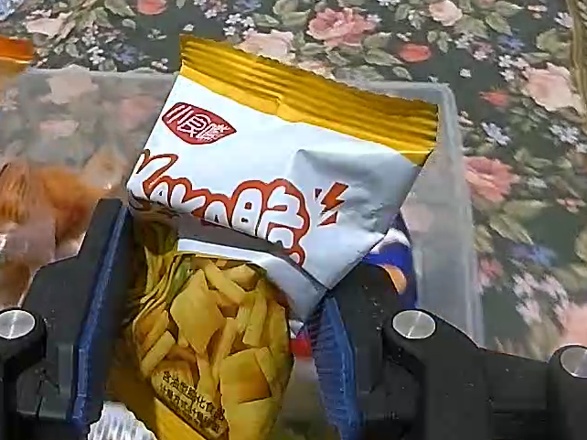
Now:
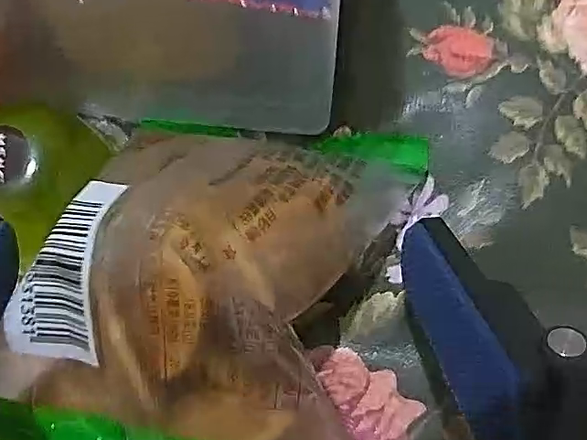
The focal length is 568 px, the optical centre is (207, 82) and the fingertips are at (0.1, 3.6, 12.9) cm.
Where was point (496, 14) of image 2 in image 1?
[524, 347]
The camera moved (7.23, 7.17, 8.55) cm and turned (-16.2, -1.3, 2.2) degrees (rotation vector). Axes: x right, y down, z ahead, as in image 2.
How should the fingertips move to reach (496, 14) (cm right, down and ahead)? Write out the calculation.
In image 1: (524, 347)
Lens distortion: too large to triangulate
Estimated depth: about 14.7 cm
Right of the camera: about 8.3 cm
Down from the camera: about -2.0 cm
Offset = (right, down, depth) - fingertips = (8.3, -2.0, 14.7) - (0.1, 3.6, 12.9) = (8.2, -5.6, 1.8) cm
Would the fingertips close on that exact spot? no
